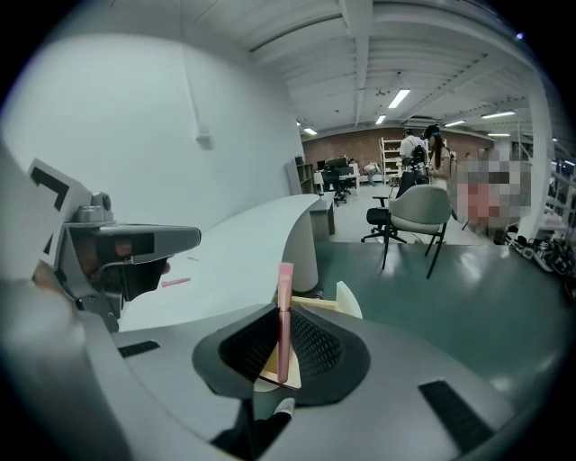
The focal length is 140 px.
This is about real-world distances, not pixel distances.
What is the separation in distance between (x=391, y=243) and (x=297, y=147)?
1.938 meters

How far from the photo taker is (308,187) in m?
1.991

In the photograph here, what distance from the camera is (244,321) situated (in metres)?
0.075

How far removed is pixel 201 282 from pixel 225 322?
1.145 feet

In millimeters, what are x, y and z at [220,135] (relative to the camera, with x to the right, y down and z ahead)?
(-448, -709, 774)

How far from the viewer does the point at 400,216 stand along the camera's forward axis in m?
0.833

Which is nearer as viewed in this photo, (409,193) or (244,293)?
(244,293)

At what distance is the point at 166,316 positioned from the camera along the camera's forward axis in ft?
0.802

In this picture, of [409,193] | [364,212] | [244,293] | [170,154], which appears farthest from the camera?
[364,212]

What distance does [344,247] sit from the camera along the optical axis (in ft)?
5.228

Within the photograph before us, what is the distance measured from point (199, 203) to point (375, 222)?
6.544 ft

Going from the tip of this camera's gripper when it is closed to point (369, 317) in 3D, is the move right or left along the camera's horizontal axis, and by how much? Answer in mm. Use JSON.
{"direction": "right", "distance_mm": 610}

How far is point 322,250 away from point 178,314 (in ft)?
5.096

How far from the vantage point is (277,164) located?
4.749 ft

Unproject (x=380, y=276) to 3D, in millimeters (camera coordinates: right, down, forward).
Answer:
(866, 362, 1076)

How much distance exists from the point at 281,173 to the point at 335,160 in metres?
2.831

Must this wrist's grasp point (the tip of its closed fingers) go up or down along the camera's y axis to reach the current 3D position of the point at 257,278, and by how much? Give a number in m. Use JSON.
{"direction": "down", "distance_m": 0.046}

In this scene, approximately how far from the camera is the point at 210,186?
0.759m

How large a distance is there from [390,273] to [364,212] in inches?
85.24

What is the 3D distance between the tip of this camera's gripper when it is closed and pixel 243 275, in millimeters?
255

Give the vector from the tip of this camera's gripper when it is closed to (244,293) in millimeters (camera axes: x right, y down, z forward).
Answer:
(-82, 71, 174)

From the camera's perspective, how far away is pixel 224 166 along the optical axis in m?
0.836

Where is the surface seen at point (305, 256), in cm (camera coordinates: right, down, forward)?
(14.7, 13.9, 97.9)

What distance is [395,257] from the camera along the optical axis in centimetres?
120.3

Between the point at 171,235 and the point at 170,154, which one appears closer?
the point at 171,235

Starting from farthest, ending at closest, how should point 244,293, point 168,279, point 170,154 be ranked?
point 170,154 > point 168,279 > point 244,293

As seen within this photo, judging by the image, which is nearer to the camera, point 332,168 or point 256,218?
point 256,218
